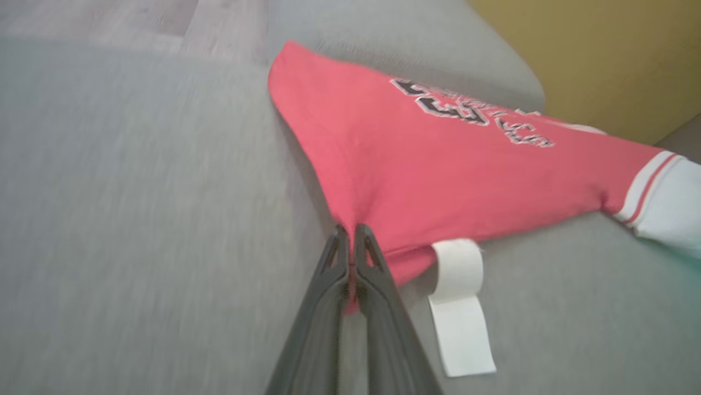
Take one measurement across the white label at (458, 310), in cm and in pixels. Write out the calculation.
Real span ≈ 5.9 cm
Edge pixels: (450, 241), (467, 375)
Apparent span = √((467 - 450)² + (375 - 241)²) = 135 px
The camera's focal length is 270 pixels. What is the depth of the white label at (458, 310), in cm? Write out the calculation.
Distance = focal length · real span / apparent span = 270 · 5.9 / 135 = 11.8 cm
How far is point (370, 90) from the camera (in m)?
0.223
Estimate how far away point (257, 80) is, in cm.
20.6
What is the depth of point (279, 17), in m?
0.472
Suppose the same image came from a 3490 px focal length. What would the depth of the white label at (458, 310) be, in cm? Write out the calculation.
Distance = focal length · real span / apparent span = 3490 · 5.9 / 135 = 152.5 cm
